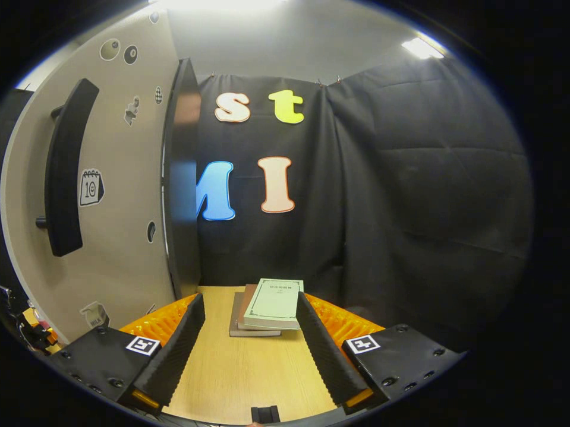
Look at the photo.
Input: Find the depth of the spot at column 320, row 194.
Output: 81.2cm
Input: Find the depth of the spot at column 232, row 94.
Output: 75.7cm
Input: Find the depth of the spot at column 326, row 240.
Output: 80.7cm
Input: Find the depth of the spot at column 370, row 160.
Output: 72.0cm
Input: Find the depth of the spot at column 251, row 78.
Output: 78.0cm
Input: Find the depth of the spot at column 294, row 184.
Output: 82.2cm
